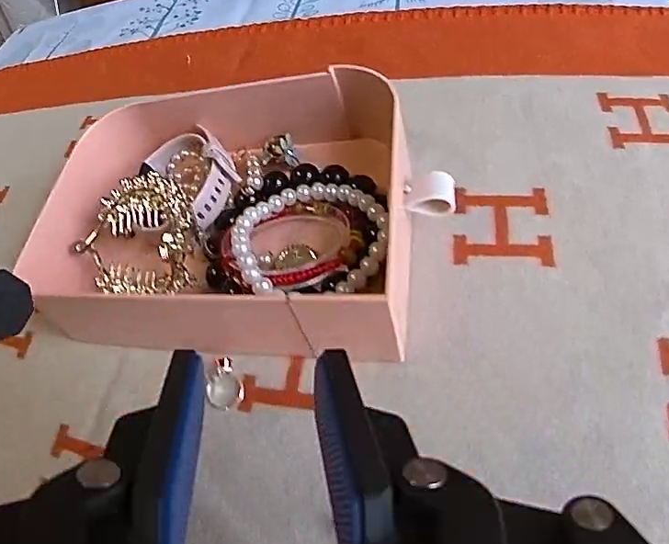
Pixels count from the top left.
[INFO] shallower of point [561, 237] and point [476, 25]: point [561, 237]
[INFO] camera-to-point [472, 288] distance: 23.7 centimetres
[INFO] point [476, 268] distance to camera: 24.2 centimetres
